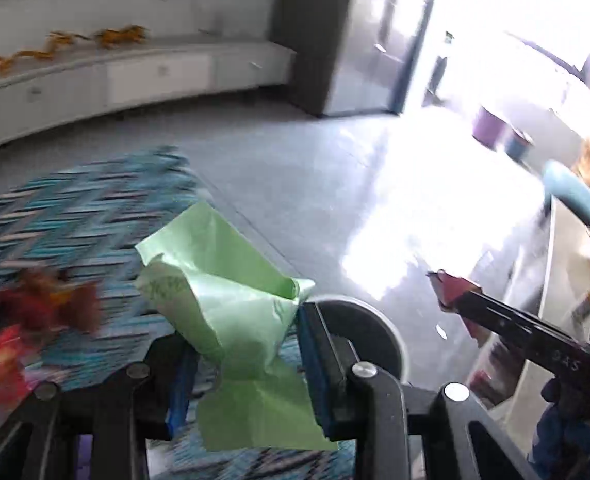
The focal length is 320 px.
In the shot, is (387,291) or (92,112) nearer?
(387,291)

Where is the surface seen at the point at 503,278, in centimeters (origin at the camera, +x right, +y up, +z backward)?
(96.0, -18.1, -121.4)

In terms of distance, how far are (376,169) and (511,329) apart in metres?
1.51

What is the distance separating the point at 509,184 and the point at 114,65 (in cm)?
274.6

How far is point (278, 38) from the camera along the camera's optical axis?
180.7 cm

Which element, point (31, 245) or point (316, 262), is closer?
point (31, 245)

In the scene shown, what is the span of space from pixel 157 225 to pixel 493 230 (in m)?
1.70

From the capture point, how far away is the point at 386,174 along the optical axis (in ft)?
5.17

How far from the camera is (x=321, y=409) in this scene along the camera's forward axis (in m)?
0.07

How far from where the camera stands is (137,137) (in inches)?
50.58

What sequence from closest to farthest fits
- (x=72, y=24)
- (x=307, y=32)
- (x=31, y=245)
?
(x=31, y=245), (x=72, y=24), (x=307, y=32)

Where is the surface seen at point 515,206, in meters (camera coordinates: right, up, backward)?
(1.580, 0.214, -1.838)

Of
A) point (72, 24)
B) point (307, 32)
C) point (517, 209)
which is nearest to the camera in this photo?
point (72, 24)

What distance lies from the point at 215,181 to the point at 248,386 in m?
1.16

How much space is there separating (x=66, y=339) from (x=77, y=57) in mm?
1376

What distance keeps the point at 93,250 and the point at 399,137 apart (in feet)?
6.96

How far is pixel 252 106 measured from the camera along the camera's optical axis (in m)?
1.79

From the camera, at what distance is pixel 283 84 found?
1946mm

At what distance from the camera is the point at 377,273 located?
104.6 centimetres

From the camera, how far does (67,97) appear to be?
100.5 centimetres

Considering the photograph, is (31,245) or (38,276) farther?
(31,245)

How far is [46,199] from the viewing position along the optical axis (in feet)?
0.96

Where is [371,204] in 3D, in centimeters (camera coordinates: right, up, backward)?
(33.1, 14.8, -133.4)
